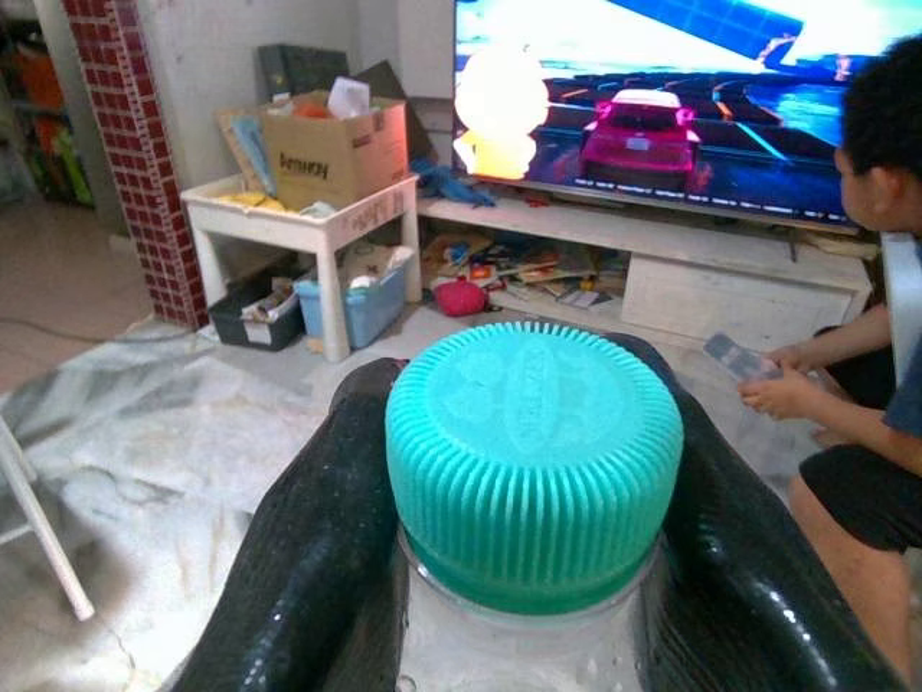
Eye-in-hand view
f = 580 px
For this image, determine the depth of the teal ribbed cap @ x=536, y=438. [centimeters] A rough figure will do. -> It's 6 centimeters away.
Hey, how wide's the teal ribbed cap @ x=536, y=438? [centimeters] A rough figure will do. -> Around 3 centimeters across.
